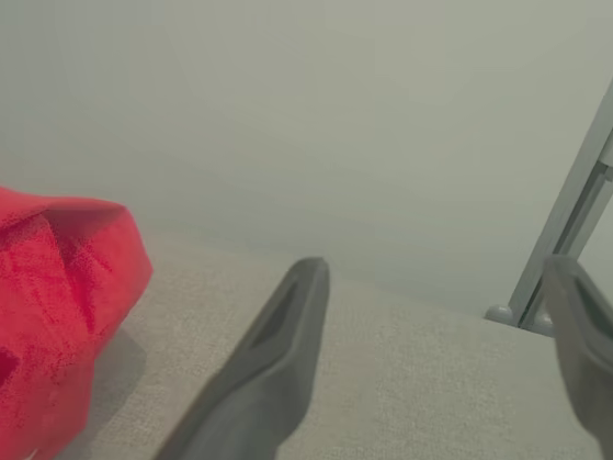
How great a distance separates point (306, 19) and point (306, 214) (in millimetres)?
248

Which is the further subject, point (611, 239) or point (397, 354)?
point (611, 239)

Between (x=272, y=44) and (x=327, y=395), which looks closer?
(x=327, y=395)

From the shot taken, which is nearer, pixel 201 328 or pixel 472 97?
pixel 201 328

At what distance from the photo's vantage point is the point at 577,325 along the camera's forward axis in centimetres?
7.8

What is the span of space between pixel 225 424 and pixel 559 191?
0.692 meters

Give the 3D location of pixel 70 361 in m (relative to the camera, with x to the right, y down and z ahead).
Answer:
(-0.088, 0.050, 0.238)

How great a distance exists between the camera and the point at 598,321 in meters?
0.080

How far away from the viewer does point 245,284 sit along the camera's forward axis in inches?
17.09

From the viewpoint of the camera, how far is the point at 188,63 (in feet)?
2.241

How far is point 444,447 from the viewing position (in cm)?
31.3

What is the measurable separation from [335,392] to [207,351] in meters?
0.080

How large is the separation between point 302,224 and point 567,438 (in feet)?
1.547

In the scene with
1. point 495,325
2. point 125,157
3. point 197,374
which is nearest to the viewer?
point 197,374

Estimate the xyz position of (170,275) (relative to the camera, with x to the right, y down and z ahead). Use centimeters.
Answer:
(-9.3, 3.2, 42.4)

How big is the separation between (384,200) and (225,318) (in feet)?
1.233

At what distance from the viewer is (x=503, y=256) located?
72.5 centimetres

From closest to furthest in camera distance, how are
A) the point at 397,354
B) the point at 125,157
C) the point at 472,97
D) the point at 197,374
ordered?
the point at 197,374 → the point at 397,354 → the point at 472,97 → the point at 125,157

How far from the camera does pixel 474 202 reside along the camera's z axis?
69.9cm

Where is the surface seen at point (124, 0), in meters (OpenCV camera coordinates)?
(-0.203, -0.260, 0.664)

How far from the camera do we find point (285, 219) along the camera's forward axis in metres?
0.750

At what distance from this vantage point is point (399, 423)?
324 millimetres

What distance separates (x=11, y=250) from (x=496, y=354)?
324 mm
